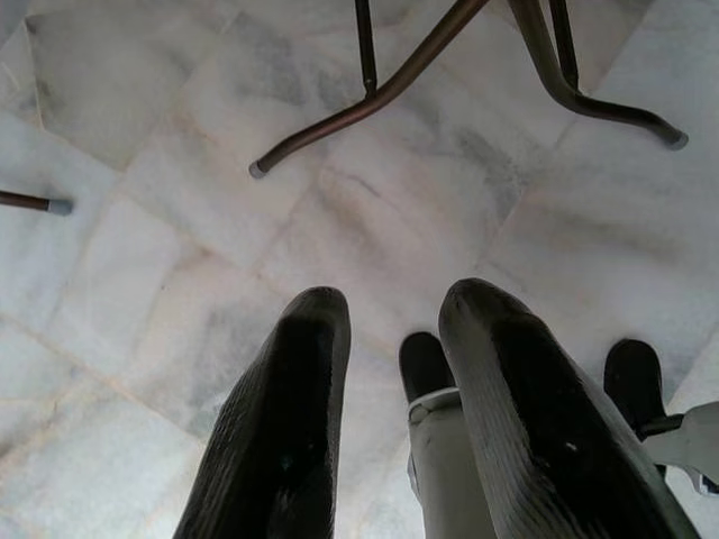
Out of the tiled floor at (170, 167) and the spot at (701, 451), the one further from the camera is the tiled floor at (170, 167).
The spot at (685, 454) appears at a camera distance of 47.5 cm.
The distance from the camera to the spot at (534, 181) is 69.2 cm.
Relative to the camera, the spot at (433, 48) sits at a depth of 44.6 cm.
The camera is separated from the spot at (330, 266) by 70.2 cm.
Relative to the camera, the spot at (124, 386) sits at a depth of 71.0 cm.
The picture puts the spot at (582, 350) at a depth of 65.7 cm.
